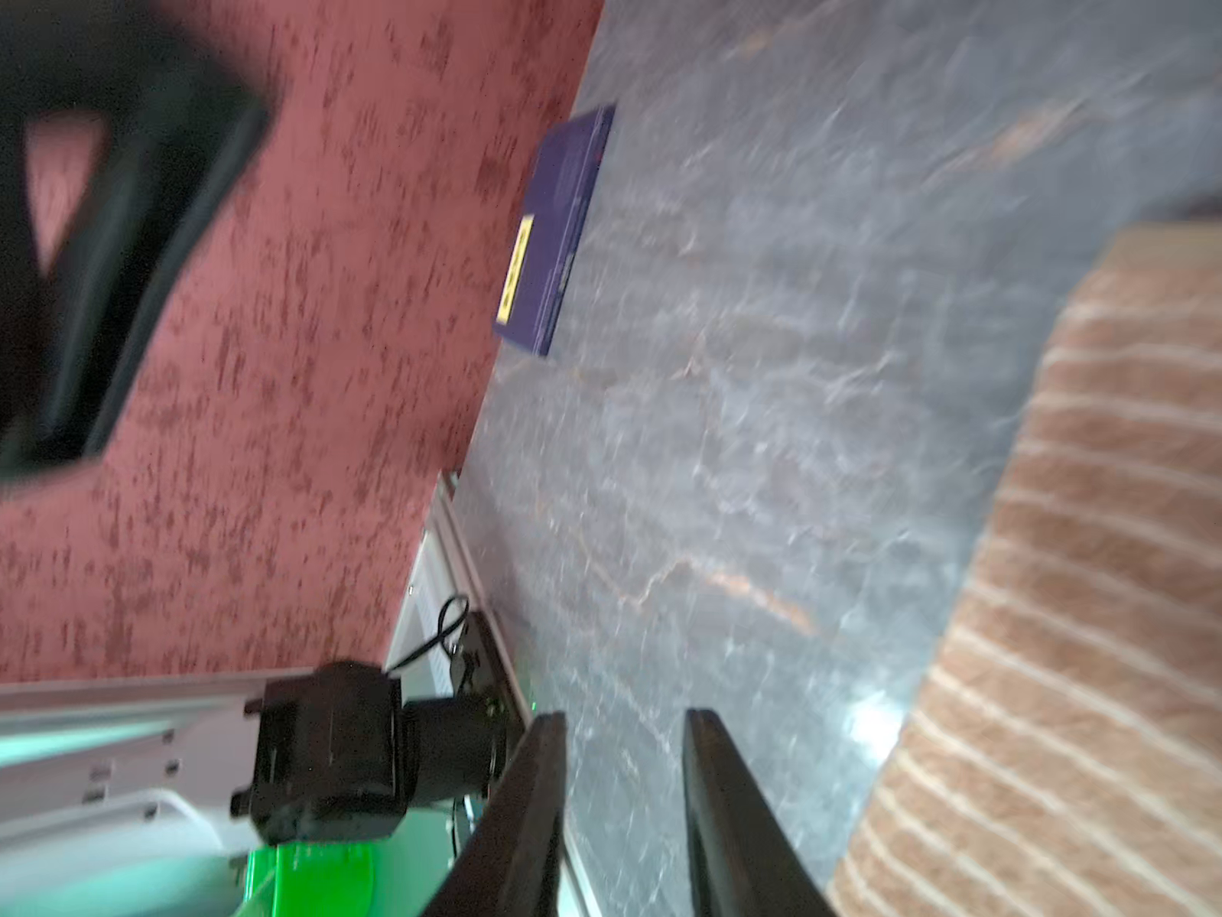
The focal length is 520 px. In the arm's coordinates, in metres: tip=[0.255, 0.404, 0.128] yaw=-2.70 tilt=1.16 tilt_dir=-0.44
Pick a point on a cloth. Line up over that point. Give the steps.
Cloth: at (1164, 556)
Where the gripper would land: (910, 707)
Offset right in the picture ~ 0.062 m
Offset up in the picture ~ 0.033 m
Picture right, in the arm's axes = (cos(yaw), sin(yaw)) = (cos(-2.70), sin(-2.70)) = (-0.904, -0.427)
Picture up, in the arm's axes = (-sin(yaw), cos(yaw)) = (0.427, -0.904)
Move = offset right * picture right + offset up * picture up = 0.062 * (-0.904, -0.427) + 0.033 * (0.427, -0.904) = (-0.042, -0.056) m
New position = tip + move = (0.255, 0.404) + (-0.042, -0.056) = (0.213, 0.348) m
Distance to move = sqrt((-0.042)**2 + (-0.056)**2) = 0.070 m
Lined up to begin with (within 0.02 m)? 0.070 >= 0.02, so no
